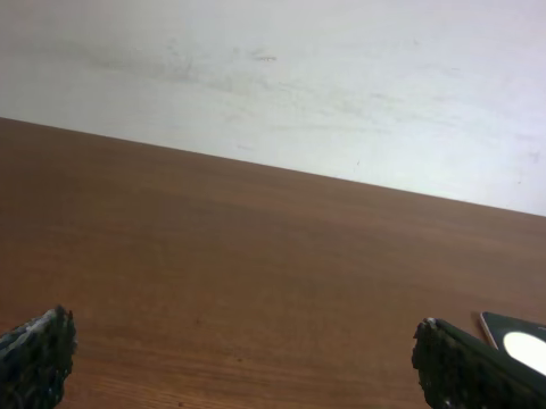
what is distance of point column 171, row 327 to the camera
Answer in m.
0.304 m

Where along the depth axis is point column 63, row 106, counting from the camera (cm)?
60.5 cm

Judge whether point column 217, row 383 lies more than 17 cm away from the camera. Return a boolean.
true

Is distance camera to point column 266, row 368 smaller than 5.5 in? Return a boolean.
false

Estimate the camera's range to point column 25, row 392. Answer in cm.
7.4 cm

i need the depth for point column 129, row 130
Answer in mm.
618 mm

